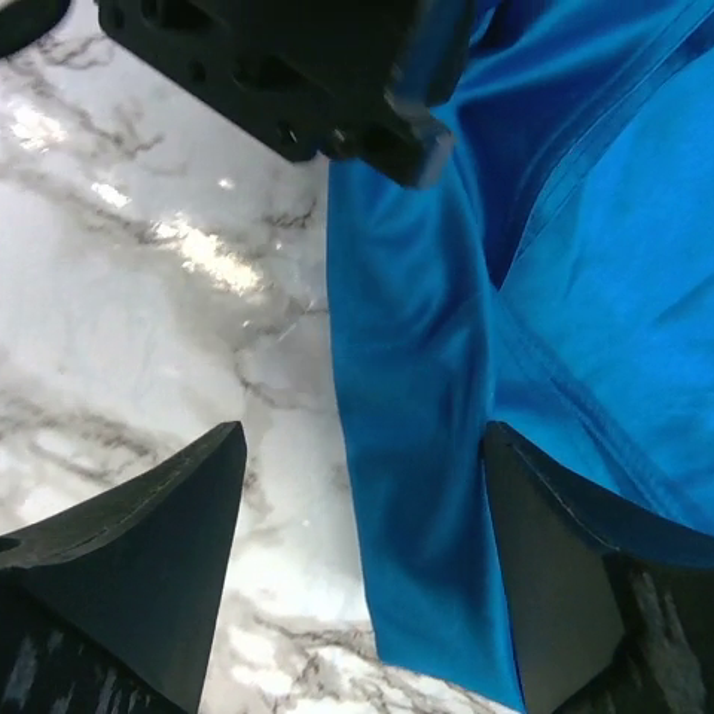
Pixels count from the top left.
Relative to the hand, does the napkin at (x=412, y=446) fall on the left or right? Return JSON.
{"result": "right"}

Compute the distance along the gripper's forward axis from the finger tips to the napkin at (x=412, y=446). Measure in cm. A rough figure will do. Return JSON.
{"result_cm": 3}

